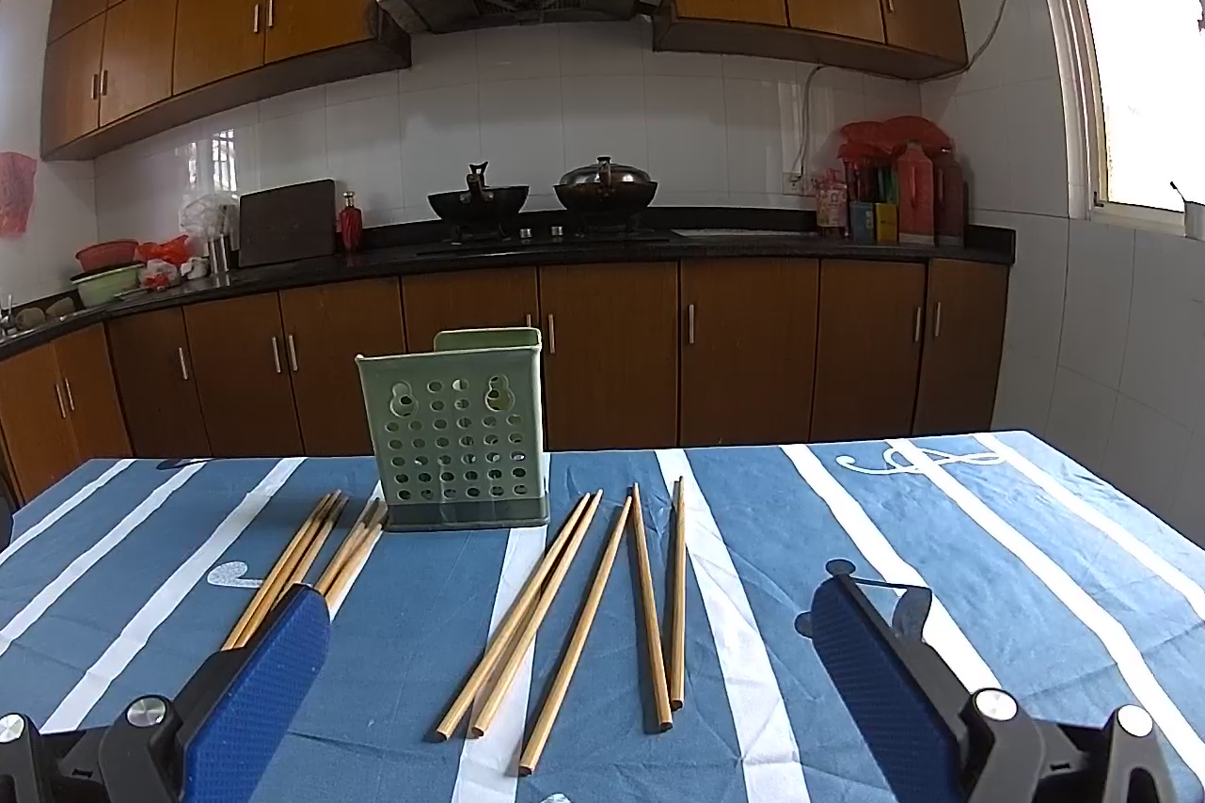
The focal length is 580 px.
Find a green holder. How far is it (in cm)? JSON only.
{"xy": [461, 434], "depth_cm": 42.4}
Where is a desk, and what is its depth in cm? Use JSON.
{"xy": [997, 561], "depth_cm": 34.9}
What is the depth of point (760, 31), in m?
1.524
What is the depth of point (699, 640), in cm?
31.7
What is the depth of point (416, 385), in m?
0.406
